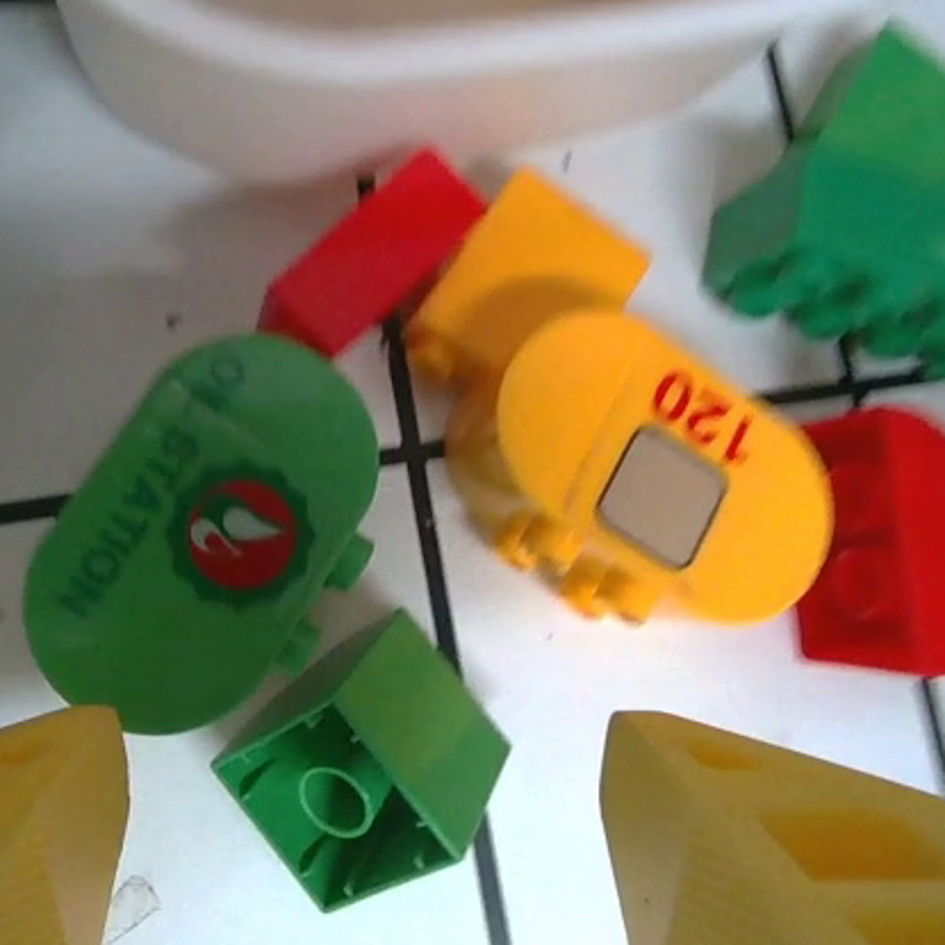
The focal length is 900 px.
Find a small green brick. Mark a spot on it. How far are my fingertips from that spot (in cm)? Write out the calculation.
Where the fingertips would meet: pixel (364, 754), depth ≈ 9.4 cm
Small green brick: pixel (360, 759), depth ≈ 14.1 cm
Ahead = object depth - fingertip depth = 14.1 - 9.4 = 4.7 cm
Right of the fingertips ≈ 0.0 cm
Down from the fingertips ≈ 1.8 cm
Total distance = sqrt(ahead^2 + right^2 + down^2) = sqrt(4.7^2 + 0.0^2 + 1.8^2) = 5.0 cm
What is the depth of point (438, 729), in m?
0.14
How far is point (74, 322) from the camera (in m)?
0.17
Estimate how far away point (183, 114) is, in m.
0.15
